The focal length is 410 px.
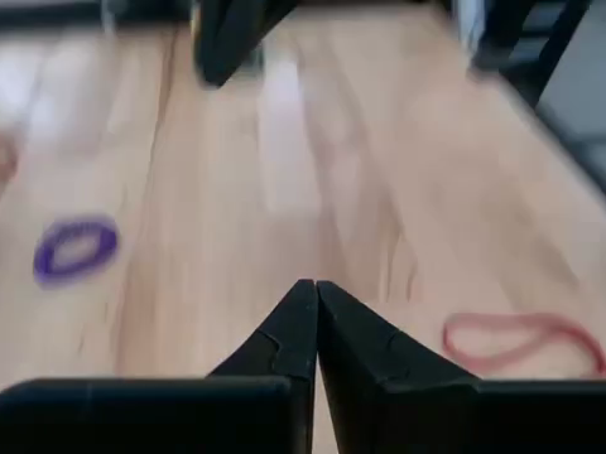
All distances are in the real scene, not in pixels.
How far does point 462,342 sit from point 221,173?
0.209 meters

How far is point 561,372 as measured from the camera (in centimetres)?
22.0

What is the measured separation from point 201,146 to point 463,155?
21.8 cm

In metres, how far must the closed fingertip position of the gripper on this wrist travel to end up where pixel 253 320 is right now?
0.136

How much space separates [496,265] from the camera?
0.266m

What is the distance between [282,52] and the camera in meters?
0.460

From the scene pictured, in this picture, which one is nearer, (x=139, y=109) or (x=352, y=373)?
(x=352, y=373)

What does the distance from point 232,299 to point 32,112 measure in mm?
301

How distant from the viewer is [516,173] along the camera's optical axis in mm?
326

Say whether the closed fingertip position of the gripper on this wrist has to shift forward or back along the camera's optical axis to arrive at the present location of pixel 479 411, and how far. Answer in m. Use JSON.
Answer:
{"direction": "back", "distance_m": 0.074}

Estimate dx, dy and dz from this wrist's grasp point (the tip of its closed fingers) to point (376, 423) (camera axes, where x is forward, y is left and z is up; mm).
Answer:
(-50, -7, -8)

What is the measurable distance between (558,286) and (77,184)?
13.63 inches

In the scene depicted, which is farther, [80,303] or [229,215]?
[229,215]

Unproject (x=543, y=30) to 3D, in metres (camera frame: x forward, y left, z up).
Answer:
(0.584, -0.333, 0.273)

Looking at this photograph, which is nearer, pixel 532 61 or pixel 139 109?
pixel 139 109

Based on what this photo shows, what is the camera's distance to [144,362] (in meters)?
0.218

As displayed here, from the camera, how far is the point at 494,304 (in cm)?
24.7

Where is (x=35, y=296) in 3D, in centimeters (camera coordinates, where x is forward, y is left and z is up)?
(24.4, 16.7, -4.4)

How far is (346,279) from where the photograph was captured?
25.7 centimetres

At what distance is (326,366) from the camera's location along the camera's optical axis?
0.088 meters

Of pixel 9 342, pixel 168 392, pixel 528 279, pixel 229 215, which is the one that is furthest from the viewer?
pixel 229 215

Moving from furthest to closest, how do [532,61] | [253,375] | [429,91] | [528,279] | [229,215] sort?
[532,61] > [429,91] > [229,215] > [528,279] > [253,375]

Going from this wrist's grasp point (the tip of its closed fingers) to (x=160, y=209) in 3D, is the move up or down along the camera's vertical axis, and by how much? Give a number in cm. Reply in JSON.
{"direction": "up", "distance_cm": 3.3}

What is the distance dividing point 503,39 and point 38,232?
0.615m

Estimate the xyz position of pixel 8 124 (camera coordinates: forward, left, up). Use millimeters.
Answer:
(368, 278, 97)

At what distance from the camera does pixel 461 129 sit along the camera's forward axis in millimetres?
364

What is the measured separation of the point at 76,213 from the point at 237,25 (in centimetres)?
19.4
